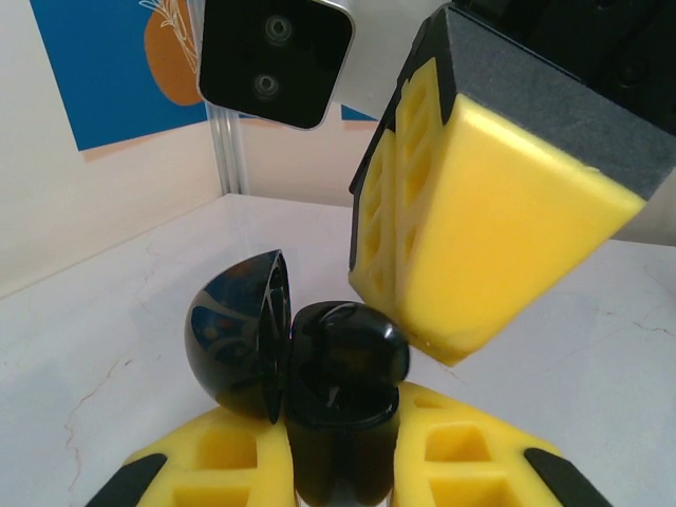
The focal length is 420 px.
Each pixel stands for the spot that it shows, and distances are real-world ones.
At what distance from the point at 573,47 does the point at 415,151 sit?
0.06 metres

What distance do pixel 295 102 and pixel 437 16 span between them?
55 millimetres

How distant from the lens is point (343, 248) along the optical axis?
0.53 meters

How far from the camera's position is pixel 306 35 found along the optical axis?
119 mm

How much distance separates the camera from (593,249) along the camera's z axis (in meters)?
0.06

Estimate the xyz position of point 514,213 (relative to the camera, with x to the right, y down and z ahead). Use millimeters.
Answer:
(27, -6, 64)

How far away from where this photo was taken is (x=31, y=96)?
485 mm

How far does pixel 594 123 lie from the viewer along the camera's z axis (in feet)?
0.25

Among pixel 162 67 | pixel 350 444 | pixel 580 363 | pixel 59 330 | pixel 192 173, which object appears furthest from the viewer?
pixel 192 173

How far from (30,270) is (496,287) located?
0.60 meters

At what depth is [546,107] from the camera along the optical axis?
0.07m

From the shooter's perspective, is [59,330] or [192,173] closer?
[59,330]

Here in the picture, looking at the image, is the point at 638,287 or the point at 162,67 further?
the point at 162,67

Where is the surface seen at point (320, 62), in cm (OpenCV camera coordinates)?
(-0.5, -5.7, 12.5)

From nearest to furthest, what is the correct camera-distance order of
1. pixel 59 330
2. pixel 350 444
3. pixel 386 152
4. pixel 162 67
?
1. pixel 350 444
2. pixel 386 152
3. pixel 59 330
4. pixel 162 67

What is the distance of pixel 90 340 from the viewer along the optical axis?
1.243 feet

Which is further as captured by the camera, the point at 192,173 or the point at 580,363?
the point at 192,173

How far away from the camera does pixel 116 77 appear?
1.894ft

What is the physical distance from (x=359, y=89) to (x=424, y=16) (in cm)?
2.9

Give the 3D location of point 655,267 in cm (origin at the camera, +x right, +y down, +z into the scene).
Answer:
(34.5, 1.6, 44.8)

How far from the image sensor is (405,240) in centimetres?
7.4

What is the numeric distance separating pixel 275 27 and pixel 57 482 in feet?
0.95
